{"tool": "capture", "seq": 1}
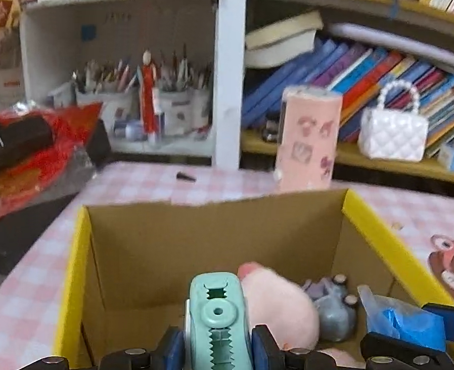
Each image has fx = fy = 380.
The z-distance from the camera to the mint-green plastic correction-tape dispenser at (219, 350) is 12 centimetres.
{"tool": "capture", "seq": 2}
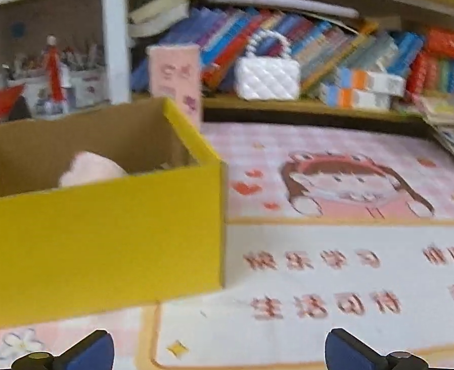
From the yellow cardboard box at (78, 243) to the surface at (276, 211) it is 25 centimetres.
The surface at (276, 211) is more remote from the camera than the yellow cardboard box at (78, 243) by 19 centimetres.
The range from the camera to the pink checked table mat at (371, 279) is 33 centimetres.
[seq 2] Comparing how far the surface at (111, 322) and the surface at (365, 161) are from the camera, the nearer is the surface at (111, 322).
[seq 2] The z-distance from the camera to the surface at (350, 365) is 11 centimetres.
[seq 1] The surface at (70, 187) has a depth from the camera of 49 centimetres.
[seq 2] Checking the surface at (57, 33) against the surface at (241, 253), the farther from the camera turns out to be the surface at (57, 33).
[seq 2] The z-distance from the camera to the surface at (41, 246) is 24 centimetres.
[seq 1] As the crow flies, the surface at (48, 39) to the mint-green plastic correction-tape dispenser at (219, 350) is 78 centimetres.
